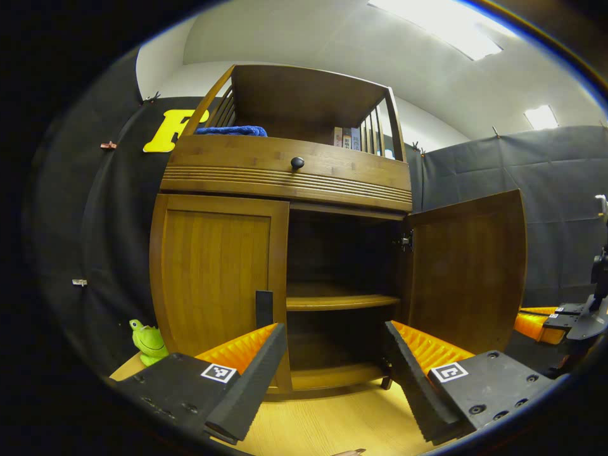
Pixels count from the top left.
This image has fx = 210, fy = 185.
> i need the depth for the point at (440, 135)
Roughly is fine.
1.80 metres
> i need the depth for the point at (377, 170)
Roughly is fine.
0.44 metres
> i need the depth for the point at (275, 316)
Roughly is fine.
0.35 metres
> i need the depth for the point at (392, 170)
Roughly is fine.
0.45 metres
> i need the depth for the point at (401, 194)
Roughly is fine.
0.44 metres
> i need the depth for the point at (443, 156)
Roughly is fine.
1.09 metres
